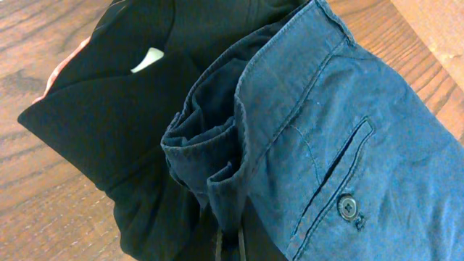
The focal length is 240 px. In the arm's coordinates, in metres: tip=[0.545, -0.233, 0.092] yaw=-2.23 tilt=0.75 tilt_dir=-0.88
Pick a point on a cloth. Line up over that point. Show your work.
Cloth: pixel (305, 130)
Spot straight below the gripper: (229, 215)
Offset right in the picture: about 0.068 m
Offset up in the picture: about 0.056 m
Picture right, in the arm's axes = (cos(yaw), sin(yaw)) = (cos(-2.23), sin(-2.23)) = (-0.612, -0.790)
Picture up, in the arm's axes = (-sin(yaw), cos(yaw)) = (0.790, -0.612)
Move = offset right * picture right + offset up * picture up = 0.068 * (-0.612, -0.790) + 0.056 * (0.790, -0.612) = (0.003, -0.088) m
Goal = tip + move = (0.545, -0.233) + (0.003, -0.088) = (0.548, -0.321) m
Length of the move = sqrt(0.003^2 + (-0.088)^2) = 0.088 m
Lined up before moving (within 0.02 m)? 0.088 >= 0.02, so no
